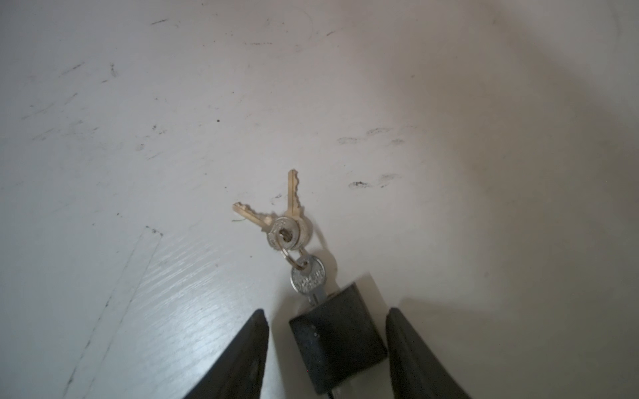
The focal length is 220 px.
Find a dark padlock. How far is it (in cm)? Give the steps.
Pixel: (340, 344)
Endpoints: (301, 356), (373, 321)
Size in pixels = √((373 − 301)² + (356 − 321)²) = 80 px
Physical size ≈ 3.2 cm
Depth = focal length × physical size / size in pixels = 220 × 3.2 / 80 = 8.8 cm
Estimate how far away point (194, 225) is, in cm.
12.0
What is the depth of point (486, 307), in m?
0.099
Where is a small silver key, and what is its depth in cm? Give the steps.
Pixel: (309, 279)
Endpoints: (298, 292), (324, 266)
Size in pixels = √((324 − 298)² + (292 − 266)²) = 37 px
Physical size ≈ 1.7 cm
Depth = focal length × physical size / size in pixels = 220 × 1.7 / 37 = 10.1 cm
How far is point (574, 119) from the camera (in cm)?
11.8
